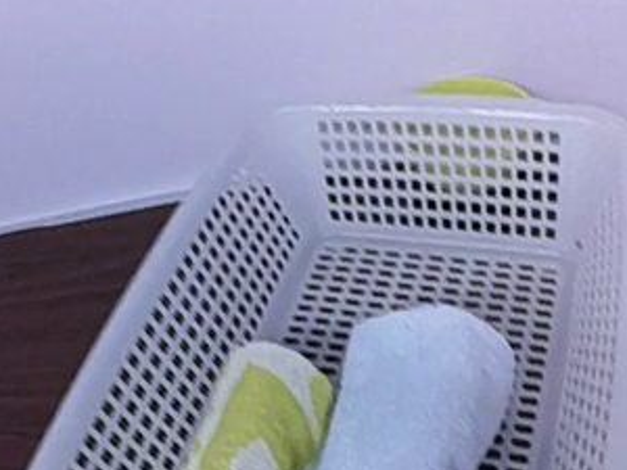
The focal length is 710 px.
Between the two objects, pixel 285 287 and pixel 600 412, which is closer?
pixel 600 412

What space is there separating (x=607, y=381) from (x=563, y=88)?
33.4cm

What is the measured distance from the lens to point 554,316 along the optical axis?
1.409ft

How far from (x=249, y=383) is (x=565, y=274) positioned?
224 mm

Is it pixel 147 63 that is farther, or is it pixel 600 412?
pixel 147 63

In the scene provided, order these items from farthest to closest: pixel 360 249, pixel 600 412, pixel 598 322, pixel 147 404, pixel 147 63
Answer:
pixel 147 63, pixel 360 249, pixel 147 404, pixel 598 322, pixel 600 412

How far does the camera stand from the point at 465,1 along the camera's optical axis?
516mm

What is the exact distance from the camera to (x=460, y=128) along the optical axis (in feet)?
1.530

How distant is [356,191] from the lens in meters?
0.511

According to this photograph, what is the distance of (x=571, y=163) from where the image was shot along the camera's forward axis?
436 millimetres

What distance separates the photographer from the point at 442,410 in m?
0.330

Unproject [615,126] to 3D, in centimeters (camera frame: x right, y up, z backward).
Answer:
(18.3, 6.9, -40.3)

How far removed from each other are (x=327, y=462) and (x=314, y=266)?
0.626 ft

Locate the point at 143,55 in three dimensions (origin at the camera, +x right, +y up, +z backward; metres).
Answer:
(-0.135, 0.146, -0.548)

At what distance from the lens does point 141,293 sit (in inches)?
15.04

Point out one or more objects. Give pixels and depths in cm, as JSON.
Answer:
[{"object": "yellow-green patterned towel", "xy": [243, 460], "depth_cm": 33.7}, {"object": "white perforated basket", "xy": [611, 335], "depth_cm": 31.1}, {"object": "light-blue towel", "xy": [398, 468], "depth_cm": 31.4}]

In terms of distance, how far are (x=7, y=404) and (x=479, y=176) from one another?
376 mm

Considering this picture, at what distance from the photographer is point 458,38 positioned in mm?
536
